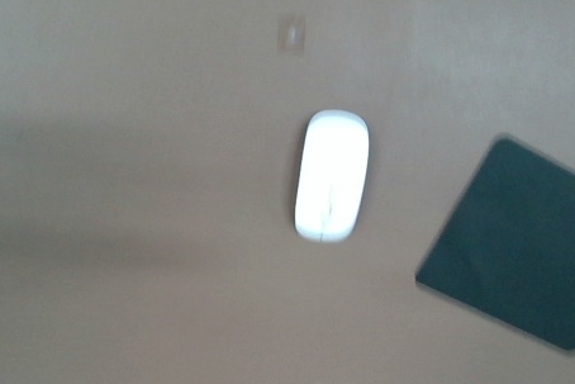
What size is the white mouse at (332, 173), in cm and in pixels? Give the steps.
Real size ≈ 11.9 cm
Edge pixels: (323, 240), (341, 110)
Size in the image = √((341 - 323)² + (240 - 110)²) = 131 px
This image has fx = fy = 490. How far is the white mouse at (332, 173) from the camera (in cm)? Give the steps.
Distance from the camera = focal length · real size / size in the image = 490 · 11.9 / 131 = 44.5 cm
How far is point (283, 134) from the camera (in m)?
0.440
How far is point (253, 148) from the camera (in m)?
0.443
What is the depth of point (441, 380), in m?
0.528
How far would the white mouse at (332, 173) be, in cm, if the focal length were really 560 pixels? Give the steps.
Distance from the camera = focal length · real size / size in the image = 560 · 11.9 / 131 = 50.9 cm
